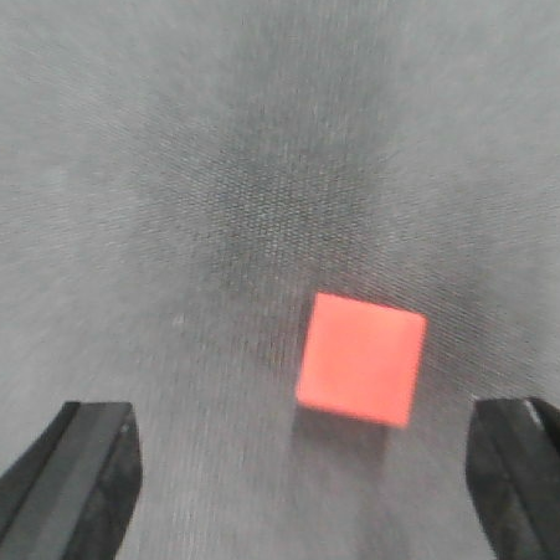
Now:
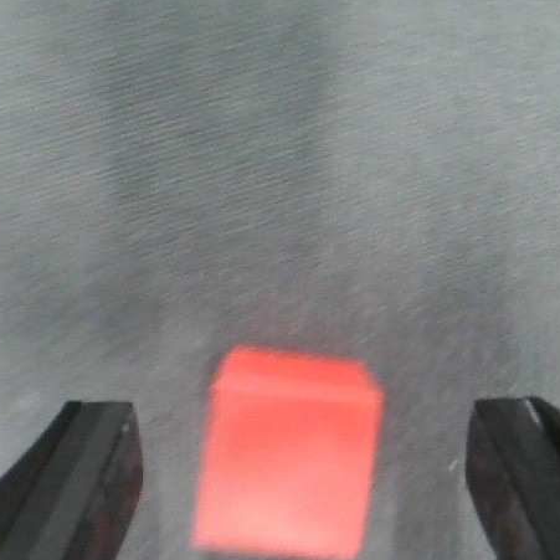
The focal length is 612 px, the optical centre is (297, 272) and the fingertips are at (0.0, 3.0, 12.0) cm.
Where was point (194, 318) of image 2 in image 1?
[297, 274]
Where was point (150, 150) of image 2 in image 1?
[274, 161]
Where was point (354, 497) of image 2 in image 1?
[404, 387]
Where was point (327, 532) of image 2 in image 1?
[383, 408]
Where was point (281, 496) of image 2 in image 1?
[354, 380]
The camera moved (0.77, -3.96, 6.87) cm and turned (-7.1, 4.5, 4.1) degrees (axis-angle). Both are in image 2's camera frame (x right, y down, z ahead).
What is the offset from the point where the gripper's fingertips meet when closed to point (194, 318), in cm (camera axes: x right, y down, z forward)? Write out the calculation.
Match in image 1: (297, 274)
Lens distortion: small
Without the rotation = (297, 274) rotated by (7.1, -4.5, -4.1) degrees = (246, 199)
Shift in y = 199 − 318 = -119 px
Pixels from centre = 199 − 272 = -73 px
Depth = (focal length × move down − pixels from centre × move ahead) / shift = (612 × (-3.96) − (-73) × 6.87) / (-119) = (-2423.52 − (-501.51)) / (-119) = -1922.01 / (-119) = 16.2 cm
Right of the camera = (x − centre x) × depth / focal length = (194 − 297) × 16.2 / 612 = -2.7 cm
Down from the camera = (y − centre y) × depth / focal length = (318 − 272) × 16.2 / 612 = 1.2 cm
From the fingertips = (right, down, depth) − fingertips = (-2.7, 1.2, 16.2) − (0.0, 3.0, 12.0) = (-2.7, -1.8, 4.2) cm
Is that point where the fingertips would close? no
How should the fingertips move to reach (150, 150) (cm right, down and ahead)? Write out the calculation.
Match in image 1: (274, 161)
Lens distortion: small
Without the rotation = (274, 161) rotated by (7.1, -4.5, -4.1) degrees = (213, 83)
Shift in y = 83 − 150 = -67 px
Pixels from centre = 83 − 272 = -189 px
Depth = (focal length × move down − pixels from centre × move ahead) / shift = (612 × (-3.96) − (-189) × 6.87) / (-67) = (-2423.52 − (-1298.43)) / (-67) = -1125.09 / (-67) = 16.8 cm
Right of the camera = (x − centre x) × depth / focal length = (150 − 297) × 16.8 / 612 = -4.0 cm
Down from the camera = (y − centre y) × depth / focal length = (150 − 272) × 16.8 / 612 = -3.3 cm
From the fingertips = (right, down, depth) − fingertips = (-4.0, -3.3, 16.8) − (0.0, 3.0, 12.0) = (-4.0, -6.3, 4.8) cm
Is that point where the fingertips would close? no
